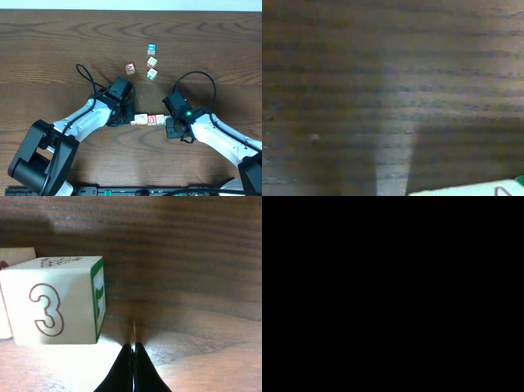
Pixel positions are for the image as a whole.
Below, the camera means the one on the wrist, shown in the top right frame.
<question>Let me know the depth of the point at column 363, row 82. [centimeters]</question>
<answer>Its depth is about 9.0 cm.</answer>
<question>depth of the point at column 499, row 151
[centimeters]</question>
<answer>I'd estimate 11.1 cm.</answer>
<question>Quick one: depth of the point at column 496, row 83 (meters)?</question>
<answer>It's 0.102 m away.</answer>
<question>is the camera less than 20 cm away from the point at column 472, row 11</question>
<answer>yep</answer>
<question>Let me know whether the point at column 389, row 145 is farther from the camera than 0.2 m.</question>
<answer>nope</answer>
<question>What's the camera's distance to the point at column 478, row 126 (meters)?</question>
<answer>It's about 0.105 m away.</answer>
